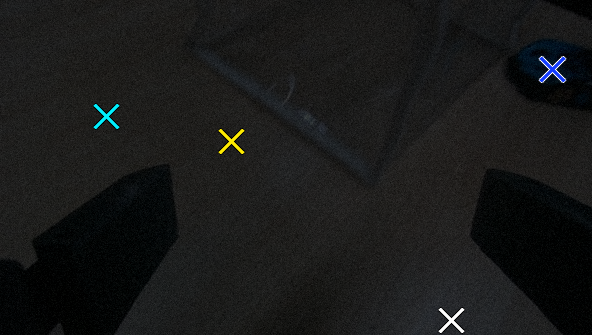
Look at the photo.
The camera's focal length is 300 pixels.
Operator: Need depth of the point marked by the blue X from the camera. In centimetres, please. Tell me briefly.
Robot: Approximately 26.2 centimetres.
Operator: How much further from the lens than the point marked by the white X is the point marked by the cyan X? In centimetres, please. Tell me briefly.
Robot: The point marked by the cyan X sits 5.9 centimetres further back.
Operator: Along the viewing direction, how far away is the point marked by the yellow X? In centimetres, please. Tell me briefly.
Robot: I'd say 21.2 centimetres.
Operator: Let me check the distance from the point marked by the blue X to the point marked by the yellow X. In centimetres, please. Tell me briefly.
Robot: I'd say 28.1 centimetres.
